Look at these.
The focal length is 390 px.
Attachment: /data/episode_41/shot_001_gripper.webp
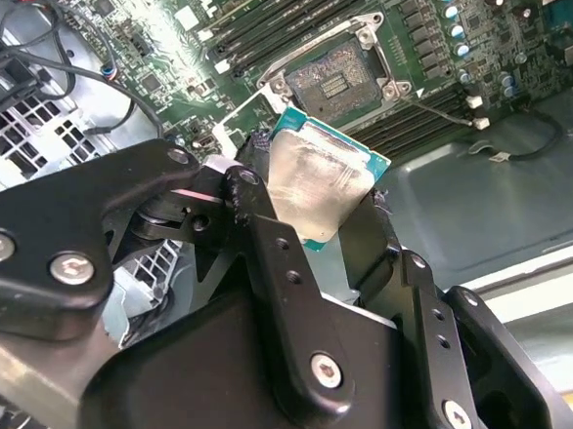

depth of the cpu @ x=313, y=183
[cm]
14.5 centimetres.

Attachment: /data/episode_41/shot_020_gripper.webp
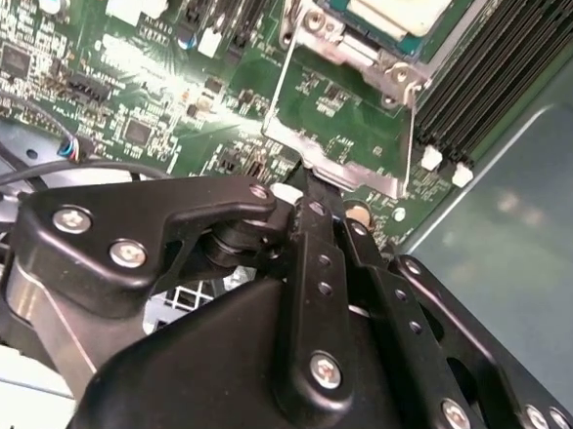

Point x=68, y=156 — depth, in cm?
17.7 centimetres.

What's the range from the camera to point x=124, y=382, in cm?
5.3 centimetres.

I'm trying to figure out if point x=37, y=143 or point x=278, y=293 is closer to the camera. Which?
Point x=278, y=293.

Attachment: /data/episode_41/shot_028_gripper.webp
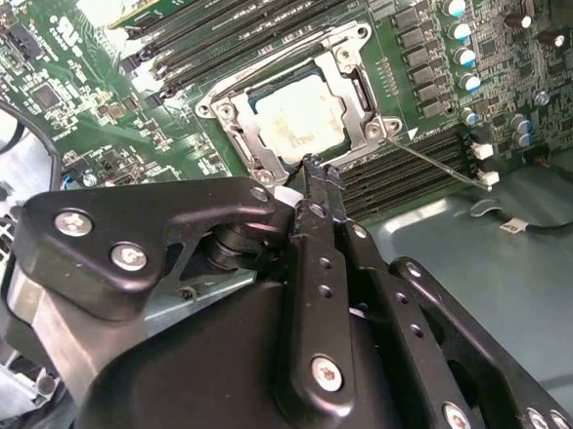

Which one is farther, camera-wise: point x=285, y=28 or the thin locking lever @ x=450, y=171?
The thin locking lever @ x=450, y=171.

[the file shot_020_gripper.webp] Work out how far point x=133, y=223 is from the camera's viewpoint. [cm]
7.7 centimetres.

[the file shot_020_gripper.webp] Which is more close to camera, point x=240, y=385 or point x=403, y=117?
Point x=240, y=385.

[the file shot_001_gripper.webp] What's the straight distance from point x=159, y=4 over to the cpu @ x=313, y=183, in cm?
20.4 centimetres.

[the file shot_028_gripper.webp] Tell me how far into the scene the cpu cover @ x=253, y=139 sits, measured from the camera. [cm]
22.0 centimetres.

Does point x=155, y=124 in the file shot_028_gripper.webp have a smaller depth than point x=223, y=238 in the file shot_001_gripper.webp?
No.

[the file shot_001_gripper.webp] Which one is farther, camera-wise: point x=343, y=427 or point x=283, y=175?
Point x=283, y=175.

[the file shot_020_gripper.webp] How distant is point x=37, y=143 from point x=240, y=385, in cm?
20.0 centimetres.

